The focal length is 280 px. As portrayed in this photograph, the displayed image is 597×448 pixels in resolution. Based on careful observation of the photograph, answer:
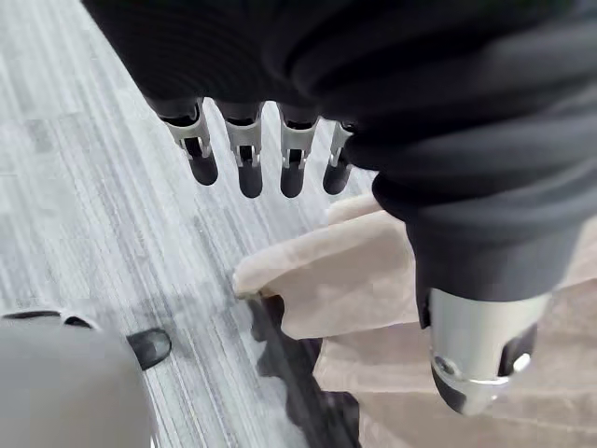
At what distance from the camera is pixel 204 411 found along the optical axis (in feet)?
1.67

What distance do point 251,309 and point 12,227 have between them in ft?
1.46

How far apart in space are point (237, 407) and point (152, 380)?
160mm

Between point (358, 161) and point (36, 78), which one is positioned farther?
point (36, 78)

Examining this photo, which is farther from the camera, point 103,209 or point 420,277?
point 103,209

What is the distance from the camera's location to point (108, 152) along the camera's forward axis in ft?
1.84

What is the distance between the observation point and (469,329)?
75 millimetres

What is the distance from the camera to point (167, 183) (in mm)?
585

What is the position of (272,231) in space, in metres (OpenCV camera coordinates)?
(-0.073, -0.001, 0.626)

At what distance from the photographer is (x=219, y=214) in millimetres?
602

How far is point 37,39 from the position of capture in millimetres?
561

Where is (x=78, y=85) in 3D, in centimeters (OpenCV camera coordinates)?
(-45.9, -29.8, 56.8)

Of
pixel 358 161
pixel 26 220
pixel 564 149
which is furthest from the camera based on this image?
pixel 26 220

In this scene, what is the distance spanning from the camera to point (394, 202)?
0.07 metres

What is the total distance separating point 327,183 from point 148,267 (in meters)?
0.49

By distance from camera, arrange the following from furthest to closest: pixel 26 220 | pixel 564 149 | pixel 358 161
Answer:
1. pixel 26 220
2. pixel 358 161
3. pixel 564 149

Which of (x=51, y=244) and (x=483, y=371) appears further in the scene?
(x=51, y=244)

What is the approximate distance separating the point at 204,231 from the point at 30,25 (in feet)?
1.81

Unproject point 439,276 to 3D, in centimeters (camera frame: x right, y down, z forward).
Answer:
(3.4, 1.1, 7.1)

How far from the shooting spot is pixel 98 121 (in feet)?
1.86

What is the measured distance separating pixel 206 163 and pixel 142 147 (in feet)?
1.74

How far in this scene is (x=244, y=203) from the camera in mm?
620
